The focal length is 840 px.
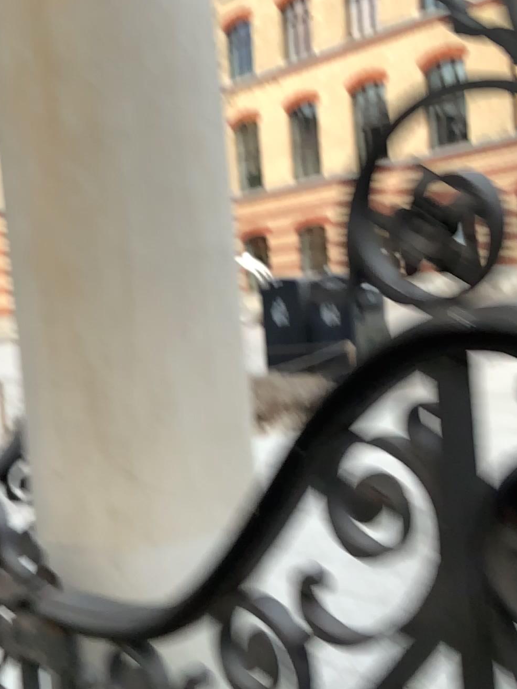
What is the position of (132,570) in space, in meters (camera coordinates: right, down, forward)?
(-0.19, 0.35, 1.30)

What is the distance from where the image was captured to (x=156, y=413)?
4.20ft

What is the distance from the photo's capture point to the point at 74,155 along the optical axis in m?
1.26

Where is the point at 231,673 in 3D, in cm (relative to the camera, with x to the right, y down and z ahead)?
(-3, 32, 83)

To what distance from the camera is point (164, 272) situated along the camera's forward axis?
1271 mm

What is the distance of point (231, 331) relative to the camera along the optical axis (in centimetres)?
132

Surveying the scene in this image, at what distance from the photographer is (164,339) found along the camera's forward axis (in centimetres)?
127

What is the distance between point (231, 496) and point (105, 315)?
35 cm

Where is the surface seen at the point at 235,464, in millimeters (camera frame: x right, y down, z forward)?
(-38, 191, 1341)

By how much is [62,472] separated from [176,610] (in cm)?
52

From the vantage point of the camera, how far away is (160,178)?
1267 millimetres

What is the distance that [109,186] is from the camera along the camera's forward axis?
4.11ft

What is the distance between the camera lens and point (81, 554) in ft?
4.31

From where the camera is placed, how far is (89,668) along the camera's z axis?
974 millimetres
